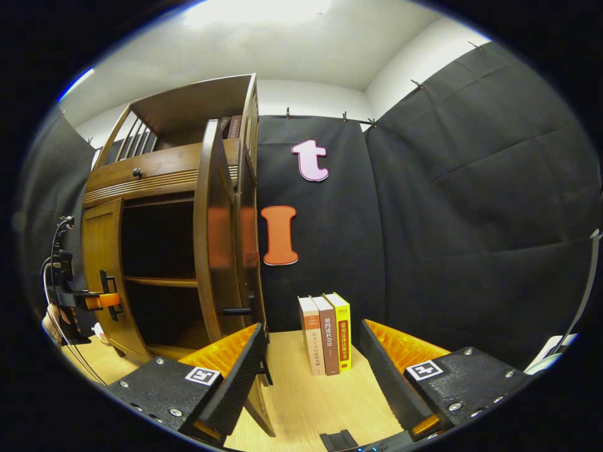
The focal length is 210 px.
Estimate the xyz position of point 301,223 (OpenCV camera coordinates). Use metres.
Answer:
(0.002, -0.013, 1.040)

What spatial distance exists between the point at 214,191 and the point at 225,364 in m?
0.167

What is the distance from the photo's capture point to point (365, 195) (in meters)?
1.119

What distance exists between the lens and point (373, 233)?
107.6 cm

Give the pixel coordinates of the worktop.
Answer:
(314, 402)

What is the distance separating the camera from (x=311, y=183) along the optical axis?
1.092 m

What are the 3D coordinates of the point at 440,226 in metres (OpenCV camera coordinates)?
(0.611, 0.001, 0.733)

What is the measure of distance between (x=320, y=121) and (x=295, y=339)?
4.848 feet

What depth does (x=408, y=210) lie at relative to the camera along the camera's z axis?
3.126 feet

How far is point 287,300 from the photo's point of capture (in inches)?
37.66

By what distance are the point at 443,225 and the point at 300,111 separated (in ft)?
6.459

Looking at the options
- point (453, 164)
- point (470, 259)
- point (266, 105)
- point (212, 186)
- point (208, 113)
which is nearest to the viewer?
point (212, 186)

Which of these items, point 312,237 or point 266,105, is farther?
point 266,105

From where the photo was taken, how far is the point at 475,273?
52.5cm

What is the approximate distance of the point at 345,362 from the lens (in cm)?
46.6

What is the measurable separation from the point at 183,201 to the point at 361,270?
925 mm

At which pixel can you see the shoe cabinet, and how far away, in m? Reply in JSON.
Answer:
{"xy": [157, 182], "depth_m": 0.405}

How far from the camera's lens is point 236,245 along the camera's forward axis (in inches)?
16.89

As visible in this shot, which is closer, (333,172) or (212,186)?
(212,186)
